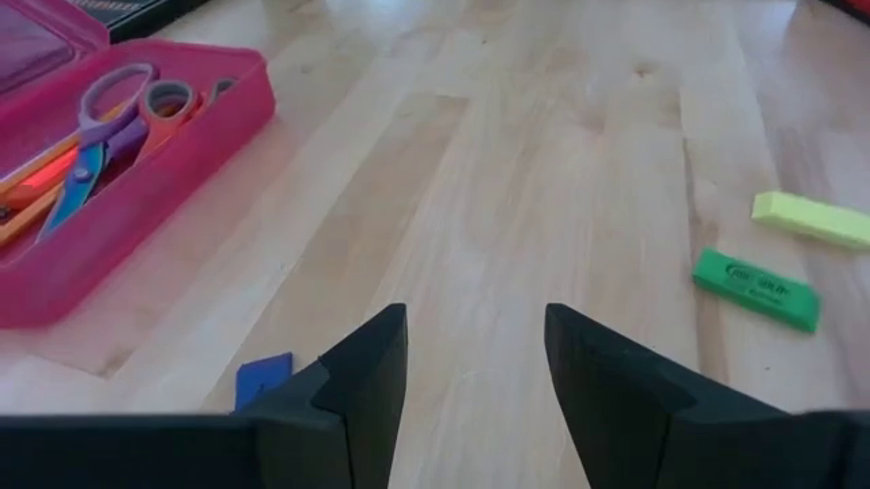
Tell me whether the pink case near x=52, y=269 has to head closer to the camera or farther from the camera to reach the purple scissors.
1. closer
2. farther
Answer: 2.
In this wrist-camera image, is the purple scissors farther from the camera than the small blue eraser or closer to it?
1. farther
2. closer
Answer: 1.
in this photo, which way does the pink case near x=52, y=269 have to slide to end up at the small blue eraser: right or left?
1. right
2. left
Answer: 1.
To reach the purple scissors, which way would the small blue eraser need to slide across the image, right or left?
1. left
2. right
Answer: 1.
